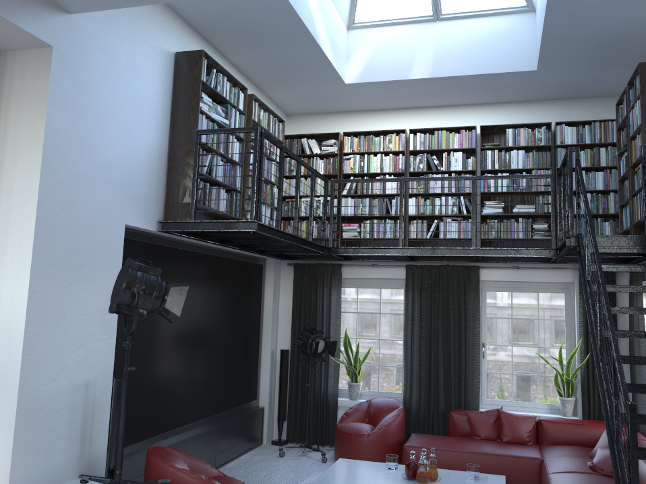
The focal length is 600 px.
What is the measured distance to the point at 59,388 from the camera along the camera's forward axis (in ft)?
13.8

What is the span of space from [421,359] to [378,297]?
1021mm

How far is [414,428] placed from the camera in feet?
24.6

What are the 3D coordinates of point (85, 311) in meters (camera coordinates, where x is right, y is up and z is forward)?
(-1.76, -0.51, 4.46)

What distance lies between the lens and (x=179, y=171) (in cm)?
546

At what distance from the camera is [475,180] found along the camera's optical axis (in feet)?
22.4

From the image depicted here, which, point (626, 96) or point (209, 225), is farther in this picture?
point (626, 96)

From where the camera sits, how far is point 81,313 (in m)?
4.42

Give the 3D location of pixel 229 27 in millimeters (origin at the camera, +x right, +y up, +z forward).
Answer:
(-928, 2134, 5889)

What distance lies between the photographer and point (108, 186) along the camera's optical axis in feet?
15.4

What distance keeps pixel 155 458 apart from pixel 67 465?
0.60 m

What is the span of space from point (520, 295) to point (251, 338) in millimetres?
3462

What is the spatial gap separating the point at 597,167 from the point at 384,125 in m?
2.77

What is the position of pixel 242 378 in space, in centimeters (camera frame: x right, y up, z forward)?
(-99, -168, 744)

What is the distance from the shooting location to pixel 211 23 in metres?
5.82

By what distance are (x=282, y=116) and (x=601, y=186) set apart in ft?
14.0

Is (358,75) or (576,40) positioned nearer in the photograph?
(576,40)

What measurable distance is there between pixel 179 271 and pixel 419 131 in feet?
12.2

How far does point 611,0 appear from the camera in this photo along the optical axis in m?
5.09

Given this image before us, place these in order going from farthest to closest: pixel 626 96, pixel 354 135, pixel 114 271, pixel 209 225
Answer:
pixel 354 135 > pixel 626 96 > pixel 209 225 > pixel 114 271

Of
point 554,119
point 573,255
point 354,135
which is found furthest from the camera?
point 354,135

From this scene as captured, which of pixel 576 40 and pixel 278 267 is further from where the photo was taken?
pixel 278 267

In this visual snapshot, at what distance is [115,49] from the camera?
15.6 ft
